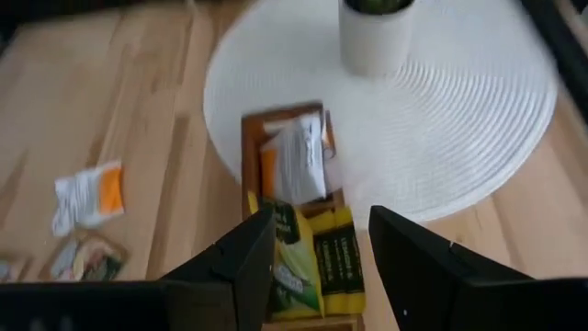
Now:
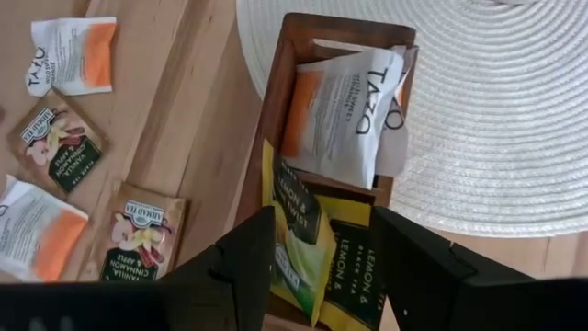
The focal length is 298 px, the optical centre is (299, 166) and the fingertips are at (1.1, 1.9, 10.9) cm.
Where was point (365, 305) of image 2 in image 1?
[352, 279]
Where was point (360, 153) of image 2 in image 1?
[312, 176]
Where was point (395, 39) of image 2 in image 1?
[310, 108]
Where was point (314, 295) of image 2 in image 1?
[315, 287]
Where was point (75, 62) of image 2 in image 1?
[92, 201]
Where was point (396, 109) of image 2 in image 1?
[326, 147]
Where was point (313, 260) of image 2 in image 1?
[303, 255]
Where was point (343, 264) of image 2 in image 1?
[328, 258]
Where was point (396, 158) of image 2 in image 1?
[337, 175]
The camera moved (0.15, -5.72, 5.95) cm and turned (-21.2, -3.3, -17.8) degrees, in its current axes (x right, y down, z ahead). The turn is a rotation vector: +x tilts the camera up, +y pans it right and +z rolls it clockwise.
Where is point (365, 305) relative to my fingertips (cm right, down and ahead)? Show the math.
Same point in image 1: (352, 279)
Lens distortion: small
Corrected for the turn = (352, 279) rotated by (21.2, 3.3, 17.8) degrees = (347, 178)
Shift in y = 178 - 305 = -127 px
Pixels from centre = 178 - 166 = 12 px
Depth = (focal length * move down - pixels from centre * move ahead) / shift = (298 * (-5.72) - 12 * 5.95) / (-127) = (-1704.56 - 71.4) / (-127) = -1775.96 / (-127) = 14.0 cm
Right of the camera = (x - centre x) * depth / focal length = (365 - 299) * 14.0 / 298 = 3.1 cm
Down from the camera = (y - centre y) * depth / focal length = (305 - 166) * 14.0 / 298 = 6.5 cm
Offset = (right, down, depth) - fingertips = (3.1, 6.5, 14.0) - (1.1, 1.9, 10.9) = (2.0, 4.6, 3.1) cm
Between the fingers? no
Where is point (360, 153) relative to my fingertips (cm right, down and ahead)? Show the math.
Same point in image 1: (312, 176)
Lens distortion: small
Corrected for the turn = (312, 176) rotated by (21.2, 3.3, 17.8) degrees = (344, 70)
Shift in y = 70 - 153 = -83 px
Pixels from centre = 70 - 166 = -96 px
Depth = (focal length * move down - pixels from centre * move ahead) / shift = (298 * (-5.72) - (-96) * 5.95) / (-83) = (-1704.56 - (-571.2)) / (-83) = -1133.36 / (-83) = 13.7 cm
Right of the camera = (x - centre x) * depth / focal length = (360 - 299) * 13.7 / 298 = 2.8 cm
Down from the camera = (y - centre y) * depth / focal length = (153 - 166) * 13.7 / 298 = -0.6 cm
Offset = (right, down, depth) - fingertips = (2.8, -0.6, 13.7) - (1.1, 1.9, 10.9) = (1.7, -2.5, 2.8) cm
Between the fingers? no
